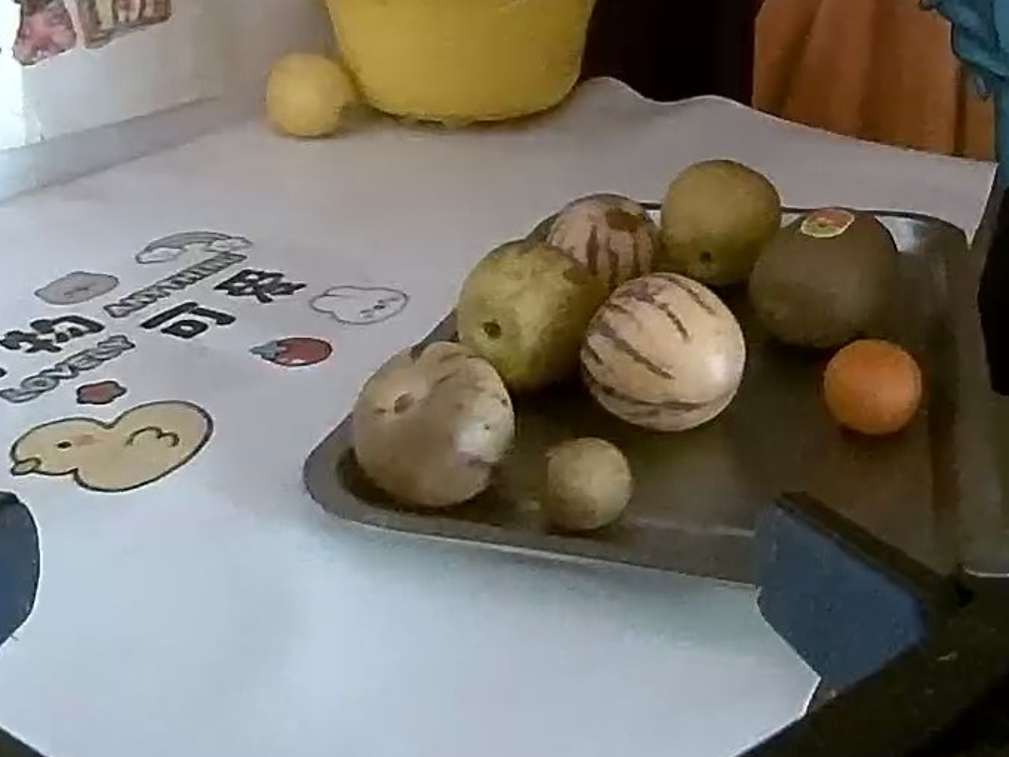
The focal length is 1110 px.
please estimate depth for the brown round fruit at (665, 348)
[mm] Its depth is about 340 millimetres.
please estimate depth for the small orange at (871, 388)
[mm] Its depth is about 332 millimetres.
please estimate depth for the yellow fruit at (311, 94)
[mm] Its depth is about 723 millimetres.
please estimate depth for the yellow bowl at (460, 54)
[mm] Its depth is about 709 millimetres.
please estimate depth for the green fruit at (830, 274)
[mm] Its depth is about 387 millimetres.
